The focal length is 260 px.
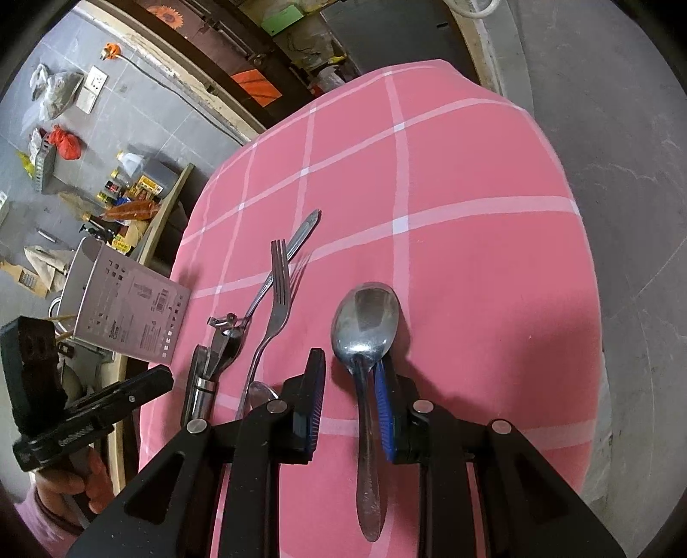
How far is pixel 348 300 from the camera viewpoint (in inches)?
5.03

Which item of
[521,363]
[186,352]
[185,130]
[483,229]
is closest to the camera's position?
[521,363]

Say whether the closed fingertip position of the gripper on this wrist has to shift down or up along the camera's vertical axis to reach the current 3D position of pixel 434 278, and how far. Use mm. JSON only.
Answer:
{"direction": "up", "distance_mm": 42}

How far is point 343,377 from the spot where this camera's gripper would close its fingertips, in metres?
0.008

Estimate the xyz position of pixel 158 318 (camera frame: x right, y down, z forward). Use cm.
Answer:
(-22.0, 3.3, 25.6)

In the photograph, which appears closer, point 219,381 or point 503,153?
point 503,153

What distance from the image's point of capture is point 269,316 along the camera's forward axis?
187 millimetres

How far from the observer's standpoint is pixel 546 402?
2.92 inches

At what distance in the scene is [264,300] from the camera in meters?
0.199

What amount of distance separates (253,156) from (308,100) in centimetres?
126.5

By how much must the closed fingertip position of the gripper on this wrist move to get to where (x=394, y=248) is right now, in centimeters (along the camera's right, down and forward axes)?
(2.5, -5.8, 0.7)

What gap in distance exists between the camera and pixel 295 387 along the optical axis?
3.62 inches

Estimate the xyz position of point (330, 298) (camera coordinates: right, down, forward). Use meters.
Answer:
(-0.008, 0.005, 0.153)

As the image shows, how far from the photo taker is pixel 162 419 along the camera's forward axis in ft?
0.743

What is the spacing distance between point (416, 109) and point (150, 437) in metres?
0.457

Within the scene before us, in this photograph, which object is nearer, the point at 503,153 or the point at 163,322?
the point at 503,153

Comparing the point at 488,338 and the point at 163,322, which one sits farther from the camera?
the point at 163,322

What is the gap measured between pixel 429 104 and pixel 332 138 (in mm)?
100

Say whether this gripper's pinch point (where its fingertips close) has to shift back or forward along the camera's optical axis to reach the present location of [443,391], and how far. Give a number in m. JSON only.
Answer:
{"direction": "back", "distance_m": 0.029}

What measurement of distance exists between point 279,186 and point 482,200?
7.95 inches

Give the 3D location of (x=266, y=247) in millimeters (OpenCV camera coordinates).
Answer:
(-69, -38, 227)

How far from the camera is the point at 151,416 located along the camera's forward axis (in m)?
0.244

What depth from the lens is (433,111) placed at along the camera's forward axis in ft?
0.536

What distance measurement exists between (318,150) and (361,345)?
0.205m

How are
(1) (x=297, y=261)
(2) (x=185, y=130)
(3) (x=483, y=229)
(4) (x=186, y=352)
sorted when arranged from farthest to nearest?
(2) (x=185, y=130)
(4) (x=186, y=352)
(1) (x=297, y=261)
(3) (x=483, y=229)

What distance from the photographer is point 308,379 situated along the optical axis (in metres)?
0.092

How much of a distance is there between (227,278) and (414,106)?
23.8 centimetres
